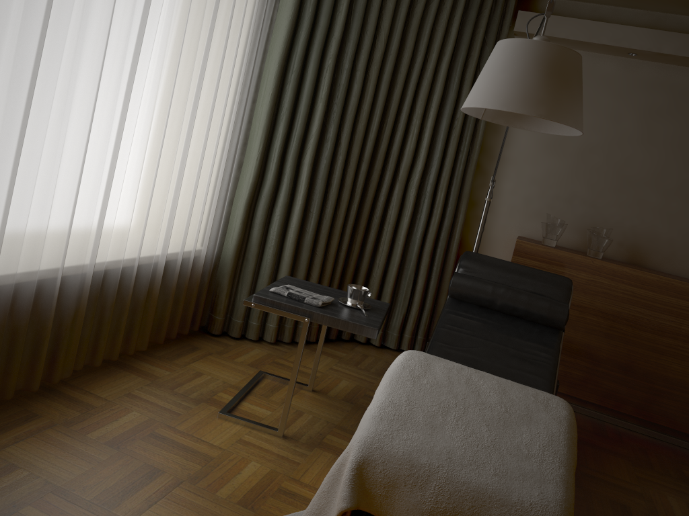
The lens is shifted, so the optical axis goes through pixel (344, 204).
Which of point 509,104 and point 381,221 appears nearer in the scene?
point 509,104

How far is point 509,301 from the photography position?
2.84 m

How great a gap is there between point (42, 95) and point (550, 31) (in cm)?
297

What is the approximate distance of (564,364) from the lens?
3.48 m

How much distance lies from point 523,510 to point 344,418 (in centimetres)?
120

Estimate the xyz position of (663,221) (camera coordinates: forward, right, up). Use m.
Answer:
(3.72, 2.00, -0.11)

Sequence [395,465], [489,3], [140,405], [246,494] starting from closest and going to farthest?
[395,465] → [246,494] → [140,405] → [489,3]

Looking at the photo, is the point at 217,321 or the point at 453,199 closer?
the point at 217,321

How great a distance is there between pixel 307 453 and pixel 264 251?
4.32 ft

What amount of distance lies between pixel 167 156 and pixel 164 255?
470 mm

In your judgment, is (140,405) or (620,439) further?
(620,439)

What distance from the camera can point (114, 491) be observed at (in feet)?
5.84

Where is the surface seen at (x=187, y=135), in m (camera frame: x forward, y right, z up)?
(2.71, -0.72, 0.32)

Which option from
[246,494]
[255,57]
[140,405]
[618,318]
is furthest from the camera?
[618,318]

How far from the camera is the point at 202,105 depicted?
2815 millimetres

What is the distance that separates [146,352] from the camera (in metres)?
2.87

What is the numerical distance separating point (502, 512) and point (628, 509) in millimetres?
1224

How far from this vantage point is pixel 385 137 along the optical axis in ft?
11.7

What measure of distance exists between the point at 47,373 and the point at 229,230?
1.24 metres

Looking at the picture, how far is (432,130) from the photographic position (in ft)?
12.1

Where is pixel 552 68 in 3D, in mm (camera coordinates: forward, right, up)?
(2027, 708, 464)

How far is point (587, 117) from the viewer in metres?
3.86

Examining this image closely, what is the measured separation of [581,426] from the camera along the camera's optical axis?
3.26 m
